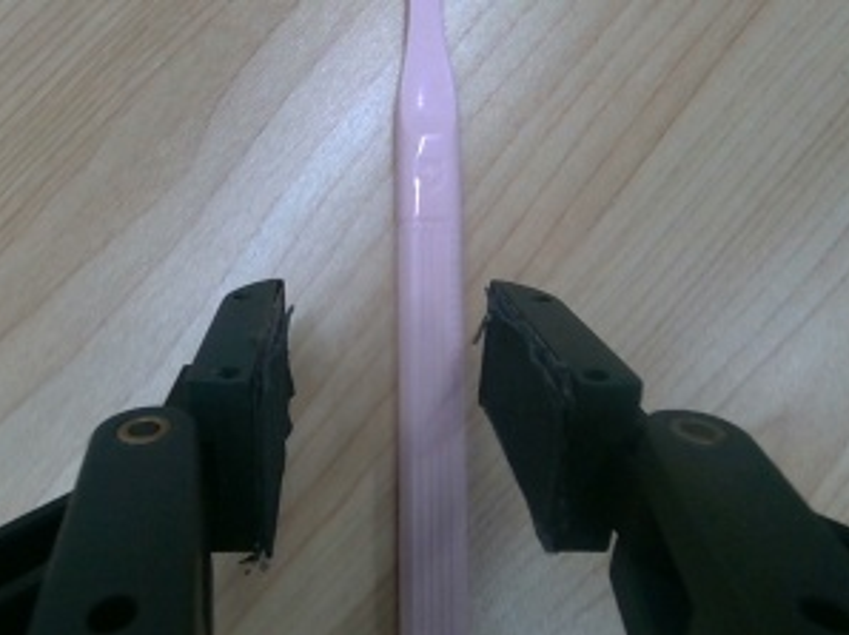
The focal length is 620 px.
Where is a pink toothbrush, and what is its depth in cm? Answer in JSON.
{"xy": [434, 491], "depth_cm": 12.3}
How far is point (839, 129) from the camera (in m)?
0.130
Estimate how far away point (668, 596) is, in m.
0.066
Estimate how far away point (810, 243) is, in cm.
12.9
